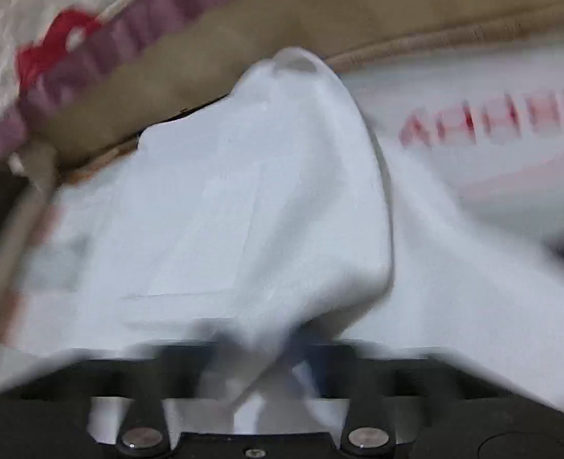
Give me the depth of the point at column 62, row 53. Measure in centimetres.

around 31.2 cm

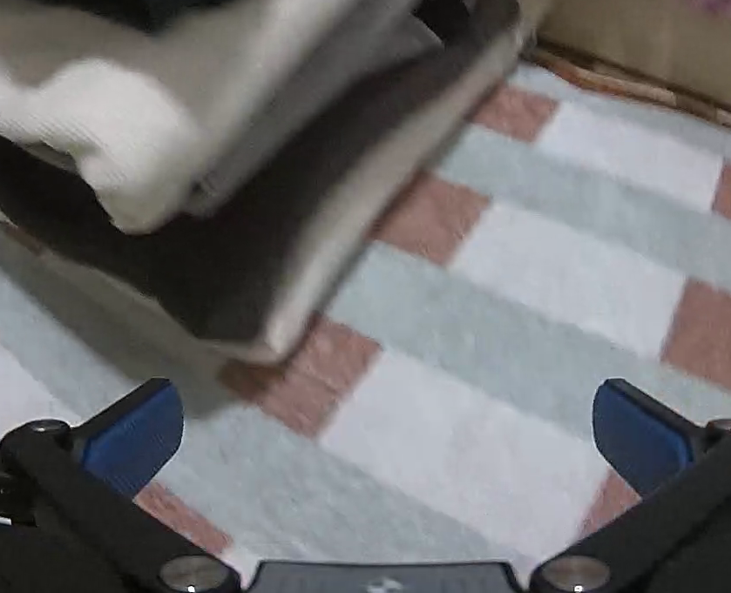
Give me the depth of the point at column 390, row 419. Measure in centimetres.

around 33.3 cm

